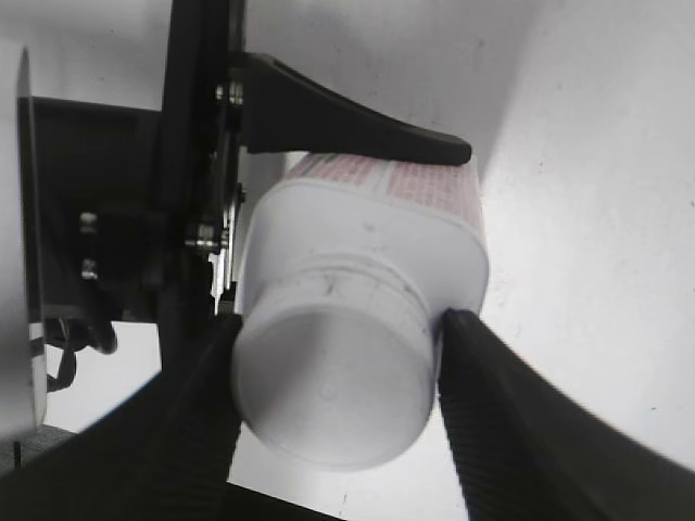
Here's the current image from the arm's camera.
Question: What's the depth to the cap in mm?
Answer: Roughly 95 millimetres.

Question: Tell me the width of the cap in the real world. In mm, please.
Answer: Roughly 37 millimetres.

